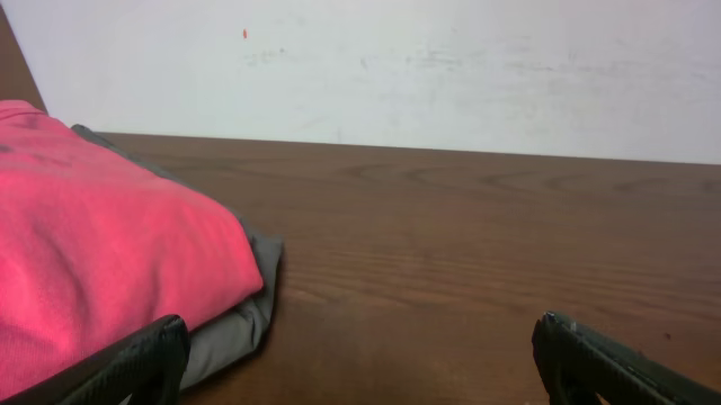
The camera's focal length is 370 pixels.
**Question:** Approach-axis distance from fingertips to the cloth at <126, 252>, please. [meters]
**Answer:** 0.089 m

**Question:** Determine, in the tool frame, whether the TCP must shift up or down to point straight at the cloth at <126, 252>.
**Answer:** down

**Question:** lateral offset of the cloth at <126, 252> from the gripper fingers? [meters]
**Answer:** 0.124 m left

